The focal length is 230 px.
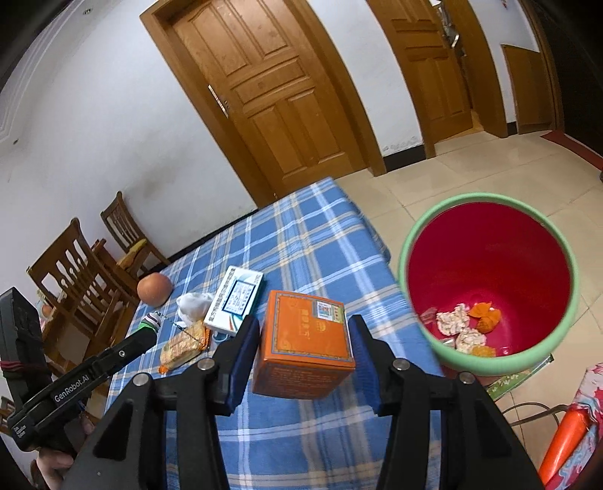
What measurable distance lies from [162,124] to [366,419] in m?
1.801

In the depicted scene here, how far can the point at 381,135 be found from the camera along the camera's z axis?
1.340 metres

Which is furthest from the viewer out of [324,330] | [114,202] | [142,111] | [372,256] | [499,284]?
[114,202]

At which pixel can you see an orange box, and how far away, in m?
(305, 339), 0.097 m

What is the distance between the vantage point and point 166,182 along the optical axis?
4.803 feet

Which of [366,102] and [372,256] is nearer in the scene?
[372,256]

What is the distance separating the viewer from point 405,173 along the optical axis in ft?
4.634

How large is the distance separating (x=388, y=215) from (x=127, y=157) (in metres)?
1.908

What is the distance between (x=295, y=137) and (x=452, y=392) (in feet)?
5.859

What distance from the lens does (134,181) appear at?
1405 millimetres

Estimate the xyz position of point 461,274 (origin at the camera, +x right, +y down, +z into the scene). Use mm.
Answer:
(294, 24, 354)

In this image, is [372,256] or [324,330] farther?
[372,256]

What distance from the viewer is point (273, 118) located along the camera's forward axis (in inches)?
57.06

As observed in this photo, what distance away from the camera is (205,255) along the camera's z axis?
0.462 meters

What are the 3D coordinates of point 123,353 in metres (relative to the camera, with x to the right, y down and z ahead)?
(-0.137, 0.070, 0.129)

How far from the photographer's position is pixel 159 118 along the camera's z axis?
1.142 m

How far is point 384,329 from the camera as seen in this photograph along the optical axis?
7.40 inches

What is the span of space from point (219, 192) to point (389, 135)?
1274mm
